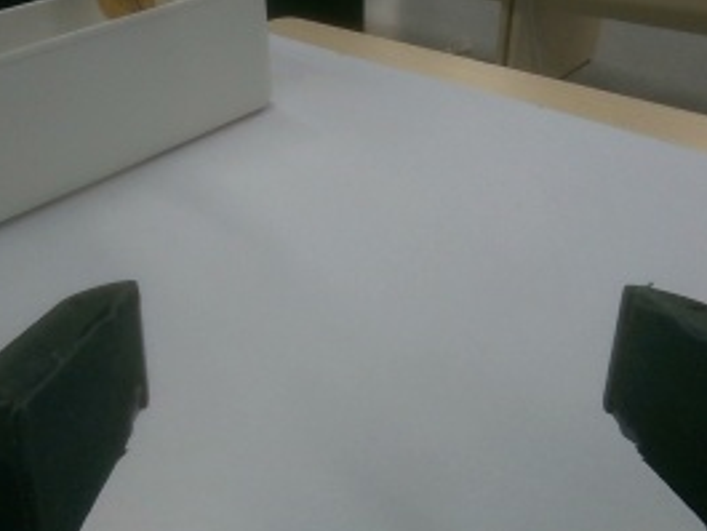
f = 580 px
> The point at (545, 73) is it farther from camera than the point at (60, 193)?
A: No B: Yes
B
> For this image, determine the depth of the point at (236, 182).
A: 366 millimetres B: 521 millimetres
A
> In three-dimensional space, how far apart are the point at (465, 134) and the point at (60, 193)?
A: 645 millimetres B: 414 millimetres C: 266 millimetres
C
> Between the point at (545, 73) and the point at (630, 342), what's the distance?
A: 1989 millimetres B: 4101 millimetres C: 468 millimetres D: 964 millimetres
A
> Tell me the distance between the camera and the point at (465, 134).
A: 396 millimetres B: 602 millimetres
A
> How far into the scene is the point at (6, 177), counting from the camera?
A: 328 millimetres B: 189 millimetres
A
